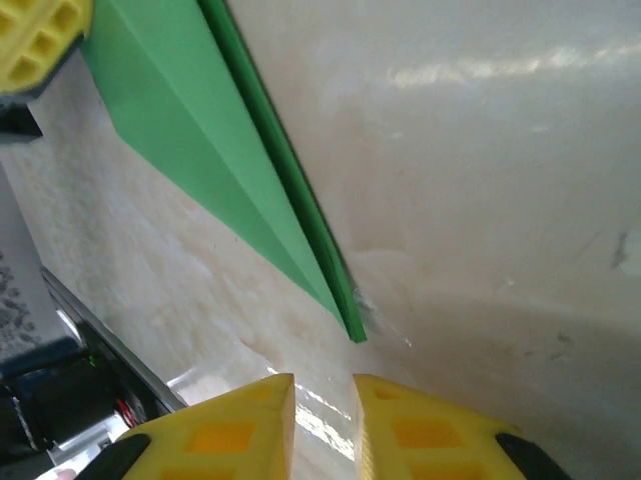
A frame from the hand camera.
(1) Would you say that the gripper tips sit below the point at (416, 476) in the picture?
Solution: No.
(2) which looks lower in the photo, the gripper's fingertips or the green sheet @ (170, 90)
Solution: The gripper's fingertips.
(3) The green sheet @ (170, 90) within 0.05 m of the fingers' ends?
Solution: No.
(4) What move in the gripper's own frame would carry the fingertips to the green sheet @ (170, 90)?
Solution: Left by 0.047 m, up by 0.063 m and forward by 0.062 m.
